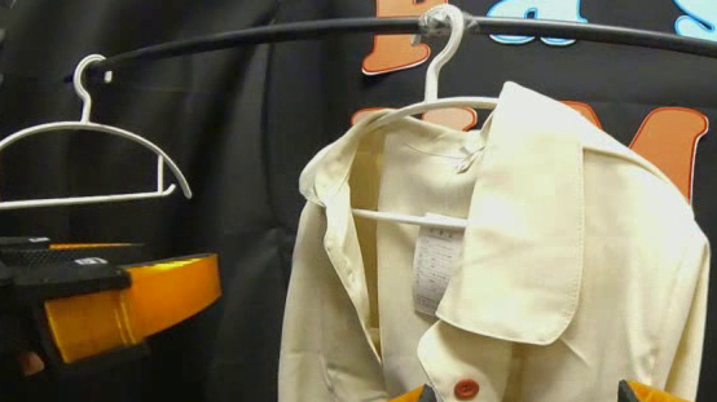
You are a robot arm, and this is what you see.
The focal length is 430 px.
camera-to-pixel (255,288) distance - 123.4 cm
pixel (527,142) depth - 25.5 cm
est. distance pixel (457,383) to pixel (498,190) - 15.8 cm
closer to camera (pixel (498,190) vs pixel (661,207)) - Pixel (661,207)
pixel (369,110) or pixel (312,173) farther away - Pixel (369,110)
